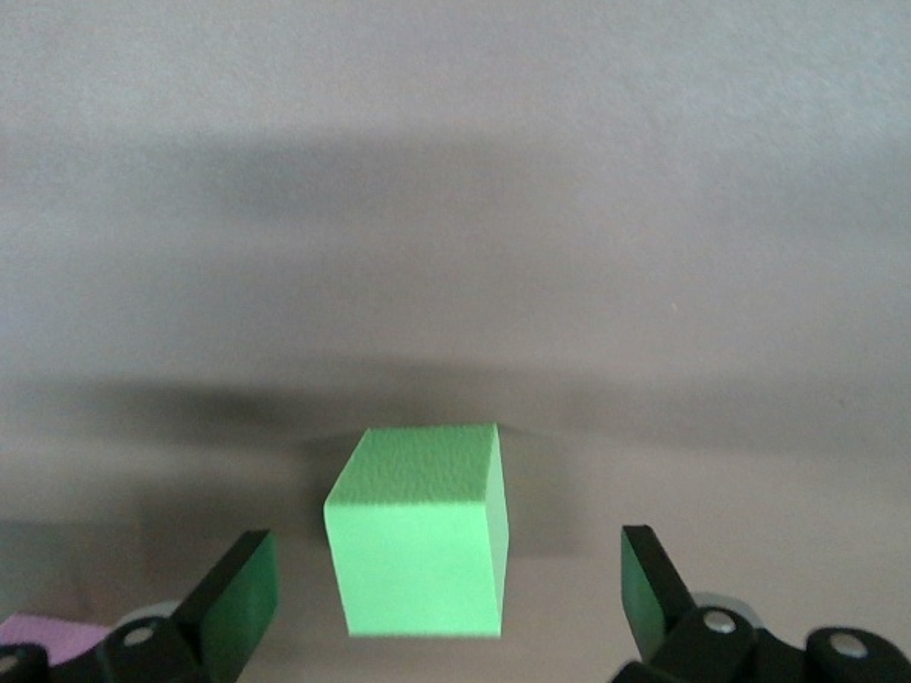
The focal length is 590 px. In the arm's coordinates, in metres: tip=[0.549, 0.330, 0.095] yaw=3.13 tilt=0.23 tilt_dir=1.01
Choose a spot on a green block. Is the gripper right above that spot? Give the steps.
Green block: at (416, 501)
Where the gripper would land: (489, 389)
Error right in the picture ≈ -0.020 m
Error up in the picture ≈ -0.017 m
Picture right, in the arm's axes = (cos(yaw), sin(yaw)) = (cos(3.13), sin(3.13)) = (-1.000, 0.012)
Picture up, in the arm's axes = (-sin(yaw), cos(yaw)) = (-0.012, -1.000)
Move = error right · picture right + error up · picture up = -0.020 · (-1.000, 0.012) + (-0.017) · (-0.012, -1.000) = (0.020, 0.017) m
New position = tip + move = (0.549, 0.330) + (0.020, 0.017) = (0.569, 0.347) m
Length of the move = √(0.020² + 0.017²) = 0.026 m
Lined up (within 0.02 m)? 0.026 ≥ 0.02, so no
